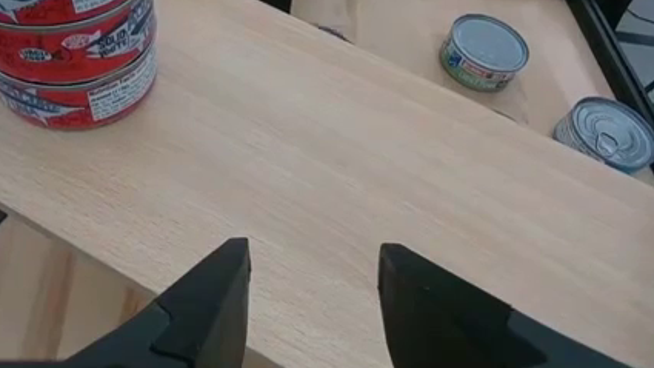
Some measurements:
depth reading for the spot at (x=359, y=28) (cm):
55.1
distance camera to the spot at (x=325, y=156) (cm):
26.0
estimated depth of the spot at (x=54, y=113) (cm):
21.9
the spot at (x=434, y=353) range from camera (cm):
8.1
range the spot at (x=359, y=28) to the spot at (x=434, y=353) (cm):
51.0
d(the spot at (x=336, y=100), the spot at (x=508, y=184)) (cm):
10.4
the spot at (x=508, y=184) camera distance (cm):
28.0
